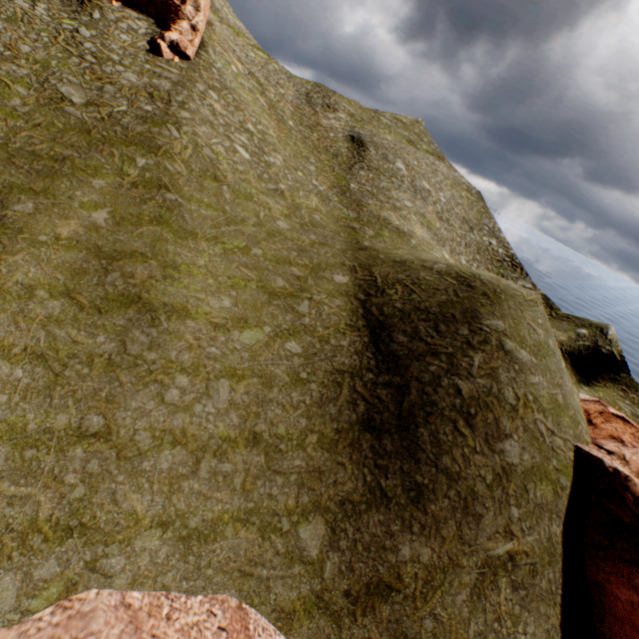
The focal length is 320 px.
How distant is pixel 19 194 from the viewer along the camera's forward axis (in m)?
16.8

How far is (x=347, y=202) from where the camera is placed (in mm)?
33344

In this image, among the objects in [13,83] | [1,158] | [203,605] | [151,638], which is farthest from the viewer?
[13,83]

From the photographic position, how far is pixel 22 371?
1277 centimetres

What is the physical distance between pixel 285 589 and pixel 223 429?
22.2 ft

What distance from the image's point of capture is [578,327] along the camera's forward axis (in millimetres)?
34969

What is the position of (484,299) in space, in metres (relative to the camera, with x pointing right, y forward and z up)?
(10.42, 20.16, 1.29)

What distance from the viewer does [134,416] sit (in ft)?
44.4

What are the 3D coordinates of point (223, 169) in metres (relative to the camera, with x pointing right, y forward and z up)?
(-7.56, 25.06, 11.79)

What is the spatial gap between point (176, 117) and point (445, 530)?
3165cm

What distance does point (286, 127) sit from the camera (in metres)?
38.2

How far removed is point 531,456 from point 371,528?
952 cm

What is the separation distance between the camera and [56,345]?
13.8m

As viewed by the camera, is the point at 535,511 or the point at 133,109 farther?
the point at 133,109

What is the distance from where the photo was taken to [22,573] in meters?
10.1

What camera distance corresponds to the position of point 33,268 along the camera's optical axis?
588 inches

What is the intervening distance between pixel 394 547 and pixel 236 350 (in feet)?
38.7

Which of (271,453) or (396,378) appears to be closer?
(271,453)

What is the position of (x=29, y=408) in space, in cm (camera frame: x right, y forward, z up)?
(-1116, 1229, -344)

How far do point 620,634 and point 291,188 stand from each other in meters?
35.8

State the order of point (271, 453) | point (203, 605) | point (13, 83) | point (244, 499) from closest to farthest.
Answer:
point (203, 605), point (244, 499), point (271, 453), point (13, 83)

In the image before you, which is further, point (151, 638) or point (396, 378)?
point (396, 378)

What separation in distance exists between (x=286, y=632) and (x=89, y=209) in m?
22.3
